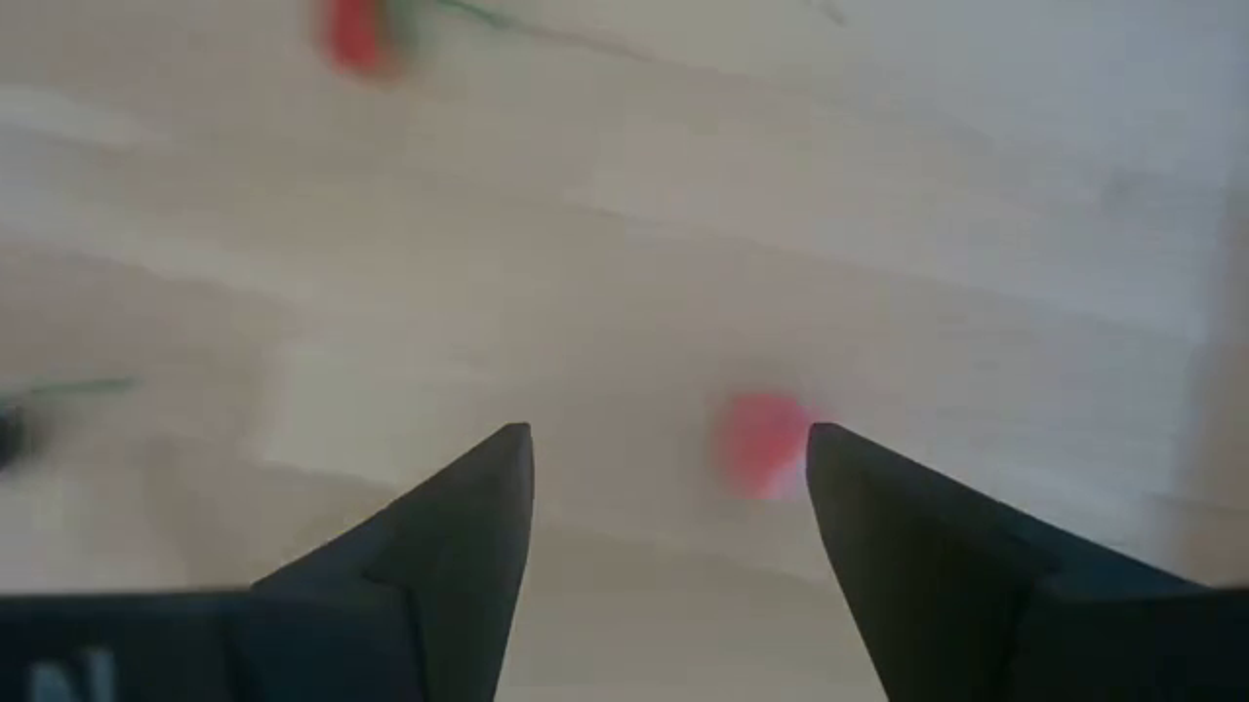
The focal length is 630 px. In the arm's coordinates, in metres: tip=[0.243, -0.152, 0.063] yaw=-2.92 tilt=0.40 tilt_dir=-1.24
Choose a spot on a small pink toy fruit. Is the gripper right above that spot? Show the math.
Small pink toy fruit: pixel (760, 439)
Going straight down, the gripper lands at: (672, 423)
Gap right in the image ≈ 0.027 m
Gap up in the image ≈ -0.005 m
Image right, in the arm's axes = (cos(yaw), sin(yaw)) = (cos(-2.92), sin(-2.92)) = (-0.976, -0.220)
Image up, in the arm's axes = (-sin(yaw), cos(yaw)) = (0.220, -0.976)
Move = gap right · image right + gap up · image up = 0.027 · (-0.976, -0.220) + (-0.005) · (0.220, -0.976) = (-0.027, -0.001) m
New position = tip + move = (0.243, -0.152) + (-0.027, -0.001) = (0.216, -0.153) m
Length of the move = √((-0.027)² + (-0.001)²) = 0.027 m
Lined up (within 0.02 m)? 0.027 ≥ 0.02, so no
